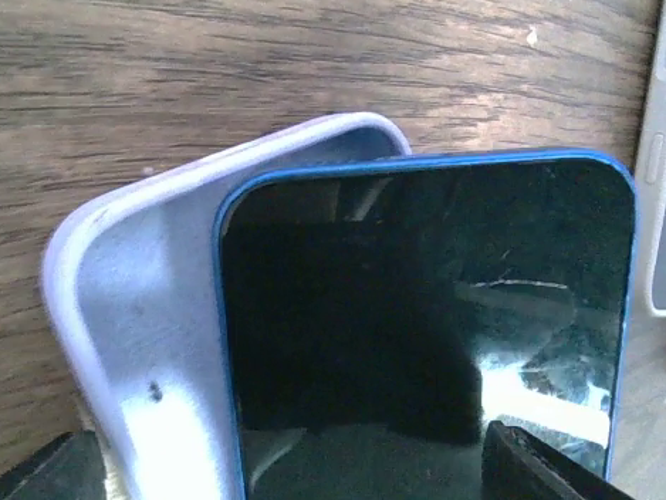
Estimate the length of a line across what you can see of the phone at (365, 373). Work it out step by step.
Physical span ≈ 7.1 cm
Endpoints: (229, 373), (617, 373)
Apparent span = 617 − 229 = 388 px
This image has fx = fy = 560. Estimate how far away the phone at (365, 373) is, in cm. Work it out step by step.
Depth = focal length × physical span / apparent span = 560 × 7.1 / 388 = 10.2 cm
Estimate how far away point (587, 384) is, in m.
0.101
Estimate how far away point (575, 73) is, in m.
0.173
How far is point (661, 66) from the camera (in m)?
0.195
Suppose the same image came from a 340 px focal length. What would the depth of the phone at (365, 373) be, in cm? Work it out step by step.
Depth = focal length × physical span / apparent span = 340 × 7.1 / 388 = 6.2 cm
